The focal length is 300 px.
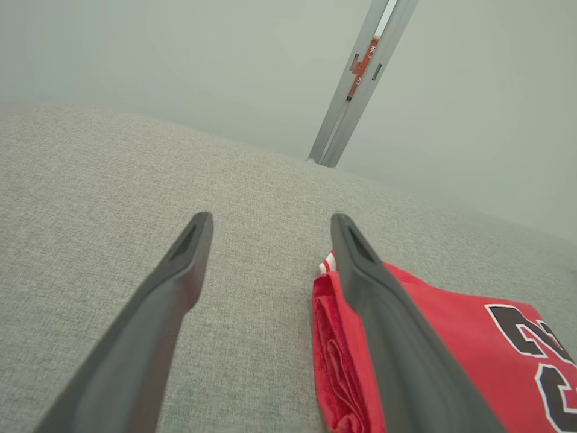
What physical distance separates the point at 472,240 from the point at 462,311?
0.208 m

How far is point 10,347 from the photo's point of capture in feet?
0.455

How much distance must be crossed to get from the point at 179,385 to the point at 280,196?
209 millimetres

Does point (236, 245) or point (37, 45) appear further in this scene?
point (37, 45)

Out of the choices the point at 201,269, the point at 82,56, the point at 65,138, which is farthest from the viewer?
the point at 82,56

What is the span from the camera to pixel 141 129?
0.356 metres

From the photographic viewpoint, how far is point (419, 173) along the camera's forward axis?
0.804 meters

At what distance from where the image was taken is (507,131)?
2.426 ft

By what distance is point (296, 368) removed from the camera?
18.7 centimetres

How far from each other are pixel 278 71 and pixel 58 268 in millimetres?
599

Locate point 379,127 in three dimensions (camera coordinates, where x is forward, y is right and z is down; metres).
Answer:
(0.721, 0.219, -0.216)

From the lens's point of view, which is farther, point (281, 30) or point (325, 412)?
point (281, 30)

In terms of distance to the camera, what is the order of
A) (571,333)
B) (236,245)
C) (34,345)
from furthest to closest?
(571,333)
(236,245)
(34,345)

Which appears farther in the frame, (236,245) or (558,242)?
(558,242)

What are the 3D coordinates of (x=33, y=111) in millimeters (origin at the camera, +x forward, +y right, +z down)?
(316, -306, -127)

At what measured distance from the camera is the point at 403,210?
40.5cm

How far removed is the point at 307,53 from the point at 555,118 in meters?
0.619

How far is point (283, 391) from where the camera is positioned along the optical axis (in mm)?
175

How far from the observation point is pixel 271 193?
0.325 meters

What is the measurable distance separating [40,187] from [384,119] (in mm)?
683

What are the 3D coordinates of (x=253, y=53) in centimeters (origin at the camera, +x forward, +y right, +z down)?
(61.5, -7.5, -35.3)

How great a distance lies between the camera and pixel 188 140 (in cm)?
37.4

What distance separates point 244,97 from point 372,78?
28.9 cm
